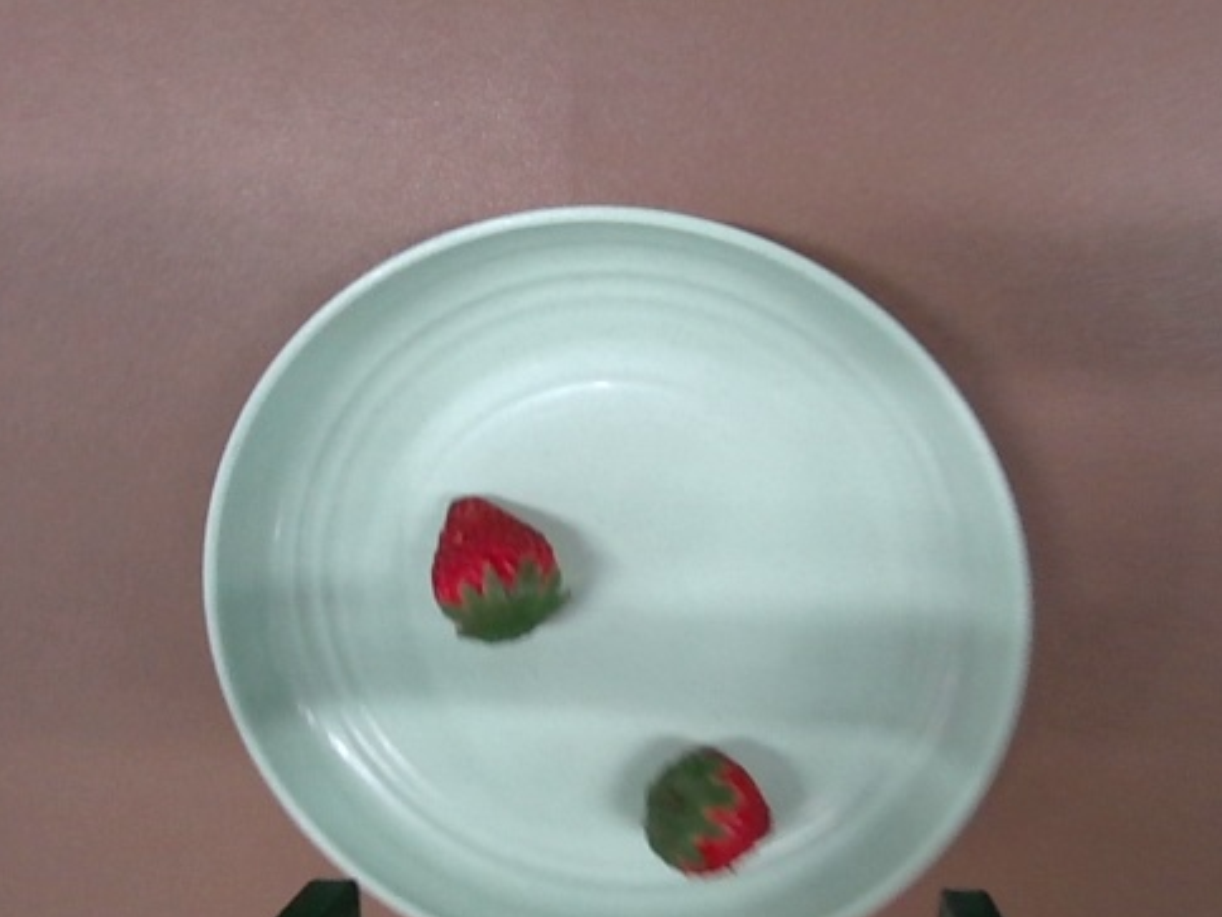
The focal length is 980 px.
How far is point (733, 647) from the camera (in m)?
0.26
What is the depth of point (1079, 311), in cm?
23.1
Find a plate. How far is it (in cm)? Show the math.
Location: (907, 413)
Edge pixels: (205, 594), (1028, 594)
Size in the image = 1028 − 205 = 823 px
Physical size ≈ 19.7 cm
Depth = focal length × physical size ÷ size in the image = 980 × 19.7 ÷ 823 = 23.5 cm
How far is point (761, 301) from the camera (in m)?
0.22
